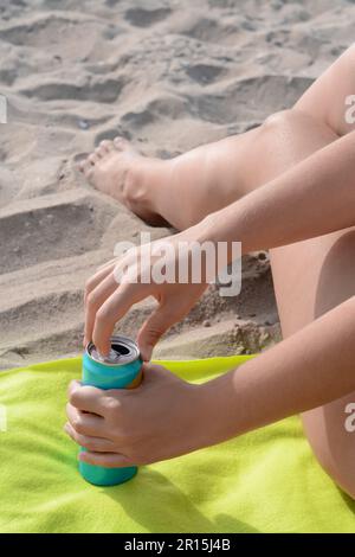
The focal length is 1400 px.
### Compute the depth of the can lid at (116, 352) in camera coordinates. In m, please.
1.36 metres

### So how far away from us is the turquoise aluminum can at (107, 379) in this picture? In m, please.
1.34 metres

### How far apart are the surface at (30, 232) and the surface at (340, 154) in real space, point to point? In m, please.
0.68 metres

